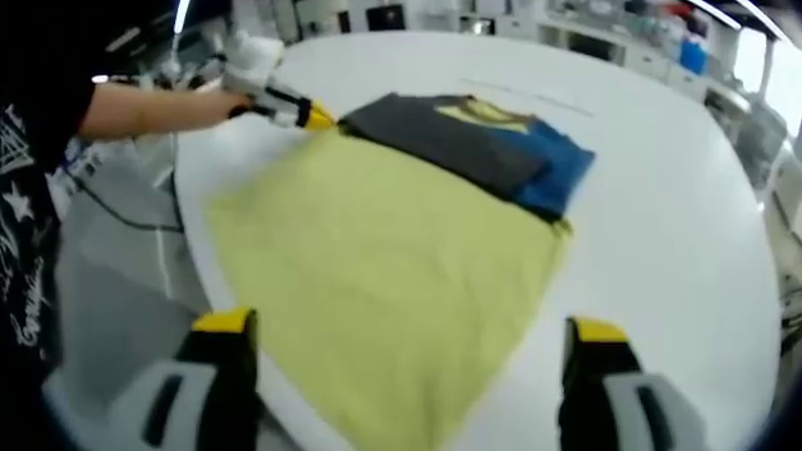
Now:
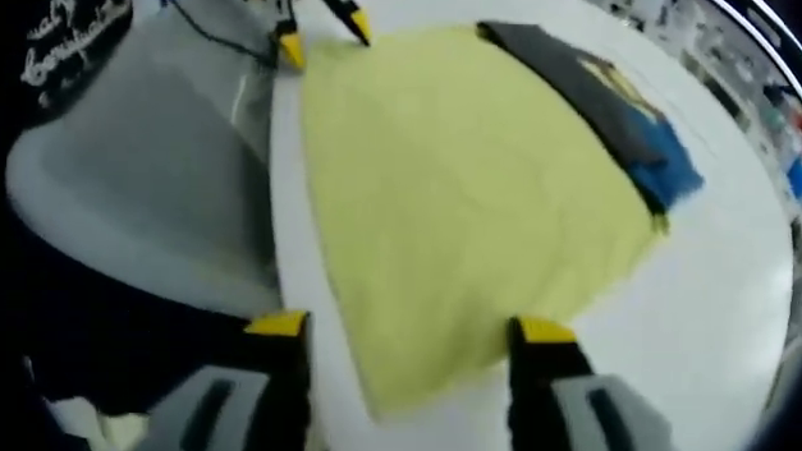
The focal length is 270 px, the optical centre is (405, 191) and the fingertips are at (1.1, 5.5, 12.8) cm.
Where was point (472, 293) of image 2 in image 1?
[421, 370]
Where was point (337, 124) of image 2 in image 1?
[257, 281]
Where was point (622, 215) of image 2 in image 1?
[521, 241]
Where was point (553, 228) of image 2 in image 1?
[462, 292]
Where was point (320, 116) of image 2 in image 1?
[242, 277]
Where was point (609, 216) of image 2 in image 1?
[509, 252]
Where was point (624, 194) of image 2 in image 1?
[517, 222]
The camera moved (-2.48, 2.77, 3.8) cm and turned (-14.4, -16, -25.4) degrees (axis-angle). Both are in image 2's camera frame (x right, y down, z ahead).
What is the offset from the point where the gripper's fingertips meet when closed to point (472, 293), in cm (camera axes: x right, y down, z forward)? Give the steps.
Same point in image 1: (421, 370)
Lens distortion: too large to triangulate
Depth by eye ≈ 12.8 cm
Right of the camera ≈ 3.4 cm
Down from the camera ≈ 5.2 cm
From the fingertips = (right, down, depth) − fingertips = (3.4, 5.2, 12.8) − (1.1, 5.5, 12.8) = (2.3, -0.3, 0.0) cm
Would the fingertips close on that exact spot? maybe
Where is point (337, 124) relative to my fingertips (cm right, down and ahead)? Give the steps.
Same point in image 1: (257, 281)
Lens distortion: too large to triangulate
Depth by eye ≈ 20.6 cm
Right of the camera ≈ -5.5 cm
Down from the camera ≈ -5.4 cm
From the fingertips = (right, down, depth) − fingertips = (-5.5, -5.4, 20.6) − (1.1, 5.5, 12.8) = (-6.6, -10.9, 7.8) cm
Would the fingertips close on that exact spot? no
